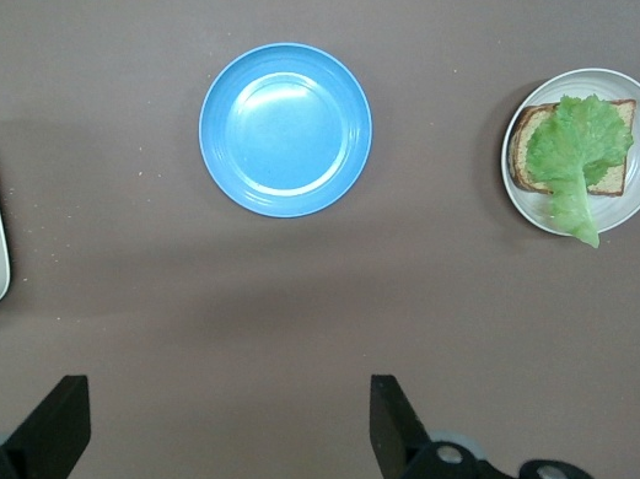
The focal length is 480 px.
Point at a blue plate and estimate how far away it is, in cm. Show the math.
Position in the image: (286, 125)
Edges: (285, 43), (285, 216)
Size in pixels = 216 - 43 = 173 px
Physical size ~ 19.9 cm
Distance from the camera = focal length * physical size / size in pixels = 480 * 19.9 / 173 = 55.2 cm
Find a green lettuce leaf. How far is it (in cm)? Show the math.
Position in the image: (584, 140)
Edges: (554, 220), (595, 96)
Size in pixels = sqrt((595 - 554)**2 + (220 - 96)**2) = 131 px
Physical size ~ 14.7 cm
Distance from the camera = focal length * physical size / size in pixels = 480 * 14.7 / 131 = 53.9 cm
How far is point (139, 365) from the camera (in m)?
0.611
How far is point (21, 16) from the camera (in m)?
0.544
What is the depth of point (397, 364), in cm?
61.7
